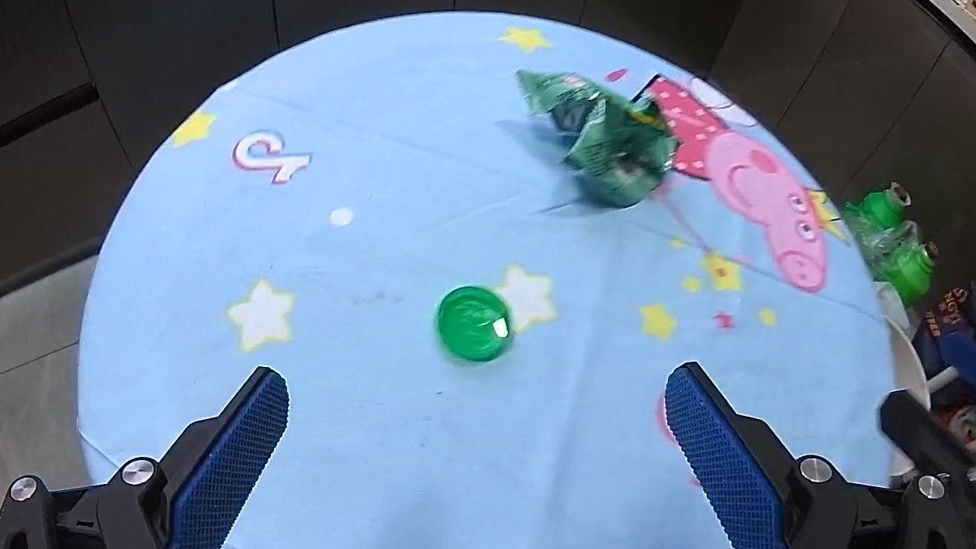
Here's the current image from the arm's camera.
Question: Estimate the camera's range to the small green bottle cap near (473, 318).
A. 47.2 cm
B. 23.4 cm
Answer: B

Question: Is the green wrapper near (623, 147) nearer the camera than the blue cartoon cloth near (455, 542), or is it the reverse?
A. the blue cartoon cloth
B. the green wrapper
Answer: A

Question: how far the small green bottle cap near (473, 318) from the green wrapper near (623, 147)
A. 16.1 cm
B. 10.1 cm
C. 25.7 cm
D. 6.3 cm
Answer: A

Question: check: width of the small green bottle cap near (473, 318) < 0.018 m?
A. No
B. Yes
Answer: A

